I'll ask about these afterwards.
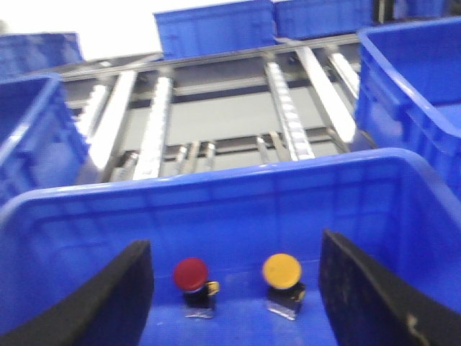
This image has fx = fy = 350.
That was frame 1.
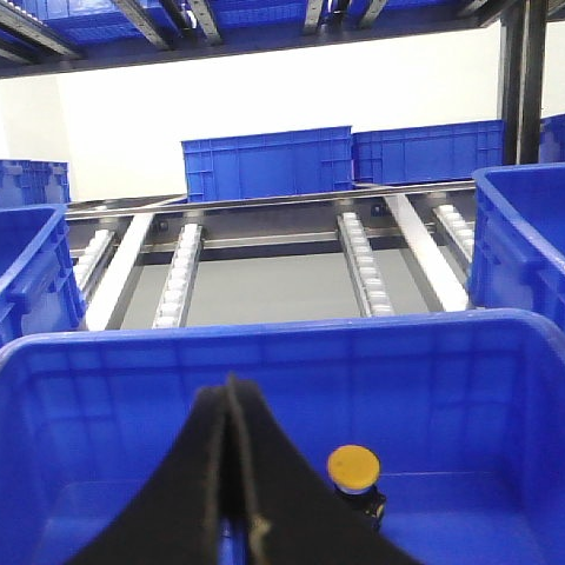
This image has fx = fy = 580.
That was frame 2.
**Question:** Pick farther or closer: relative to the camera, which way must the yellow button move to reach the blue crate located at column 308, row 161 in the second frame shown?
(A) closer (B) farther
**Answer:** B

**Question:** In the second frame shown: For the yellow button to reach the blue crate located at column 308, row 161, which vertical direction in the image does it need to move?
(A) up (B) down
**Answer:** A

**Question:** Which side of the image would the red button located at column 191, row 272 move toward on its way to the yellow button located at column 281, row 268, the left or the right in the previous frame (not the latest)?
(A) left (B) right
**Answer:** B

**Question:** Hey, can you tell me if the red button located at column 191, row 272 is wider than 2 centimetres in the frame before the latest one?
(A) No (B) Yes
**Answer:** B

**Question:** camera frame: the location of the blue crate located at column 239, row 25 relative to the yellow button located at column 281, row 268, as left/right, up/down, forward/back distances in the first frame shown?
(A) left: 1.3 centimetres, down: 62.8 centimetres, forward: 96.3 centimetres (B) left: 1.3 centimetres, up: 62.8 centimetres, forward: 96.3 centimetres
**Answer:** B

